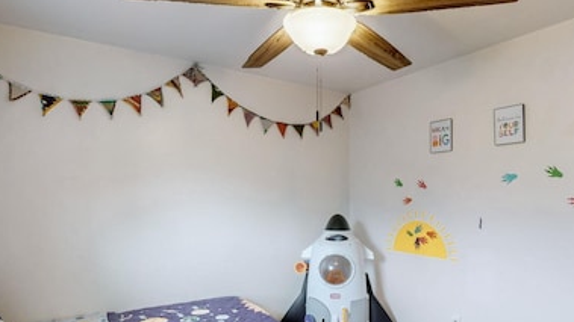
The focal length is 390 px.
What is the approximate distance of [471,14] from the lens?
7.41 ft

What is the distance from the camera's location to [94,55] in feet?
10.0

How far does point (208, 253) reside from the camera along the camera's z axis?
10.9 feet

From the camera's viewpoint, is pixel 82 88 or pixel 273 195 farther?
pixel 273 195

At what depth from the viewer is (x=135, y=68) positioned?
3173mm

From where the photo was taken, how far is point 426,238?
125 inches

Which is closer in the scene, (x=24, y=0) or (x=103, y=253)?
(x=24, y=0)

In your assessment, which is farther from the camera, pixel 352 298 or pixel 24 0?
pixel 352 298

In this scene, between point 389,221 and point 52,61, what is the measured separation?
2.93 m

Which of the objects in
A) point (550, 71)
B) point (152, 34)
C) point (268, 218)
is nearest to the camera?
point (550, 71)

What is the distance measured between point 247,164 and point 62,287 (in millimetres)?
1654

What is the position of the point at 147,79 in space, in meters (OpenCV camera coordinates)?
(-1.05, -0.61, 3.21)

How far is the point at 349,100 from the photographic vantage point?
13.5ft

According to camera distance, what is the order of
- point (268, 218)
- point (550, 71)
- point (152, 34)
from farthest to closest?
1. point (268, 218)
2. point (152, 34)
3. point (550, 71)

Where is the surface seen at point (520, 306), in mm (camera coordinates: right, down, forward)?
(1616, 1006, 2423)

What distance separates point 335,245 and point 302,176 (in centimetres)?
83

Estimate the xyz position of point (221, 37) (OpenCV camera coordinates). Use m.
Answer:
(-0.42, -0.83, 2.78)

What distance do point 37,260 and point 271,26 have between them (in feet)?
7.30

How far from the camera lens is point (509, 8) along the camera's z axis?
2.16 m

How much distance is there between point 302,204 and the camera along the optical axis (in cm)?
379

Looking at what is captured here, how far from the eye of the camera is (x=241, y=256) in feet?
11.4

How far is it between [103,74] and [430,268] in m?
2.97

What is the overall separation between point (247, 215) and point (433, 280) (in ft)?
5.65
